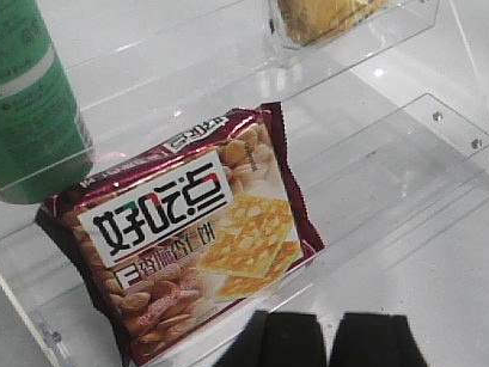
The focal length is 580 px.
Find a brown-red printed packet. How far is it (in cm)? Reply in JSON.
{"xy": [179, 231], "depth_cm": 32.4}
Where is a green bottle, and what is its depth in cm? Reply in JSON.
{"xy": [14, 126], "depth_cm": 28.7}
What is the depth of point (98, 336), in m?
0.383
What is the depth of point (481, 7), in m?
0.641
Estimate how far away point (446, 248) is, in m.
0.432
